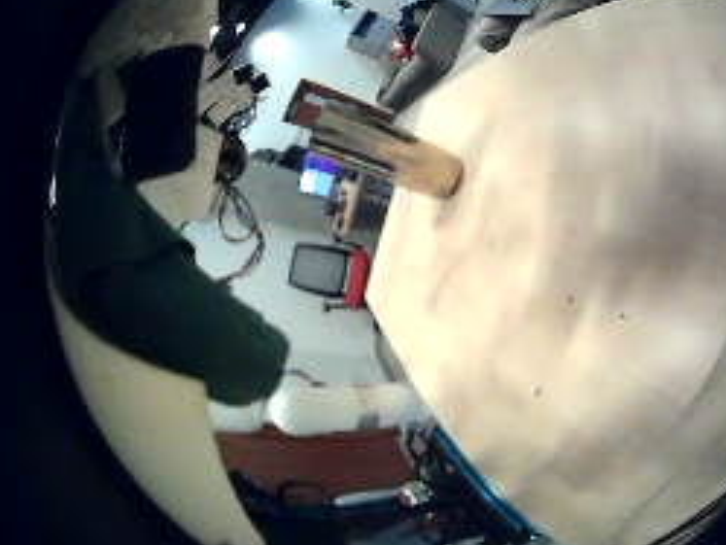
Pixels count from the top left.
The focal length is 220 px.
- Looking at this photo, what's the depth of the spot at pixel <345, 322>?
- About 254.9 cm.
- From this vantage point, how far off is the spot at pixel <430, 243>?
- About 44.7 cm.
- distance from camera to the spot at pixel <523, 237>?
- About 22.3 cm.
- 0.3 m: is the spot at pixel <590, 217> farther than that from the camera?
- No.
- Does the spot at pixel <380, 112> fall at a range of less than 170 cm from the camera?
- No.
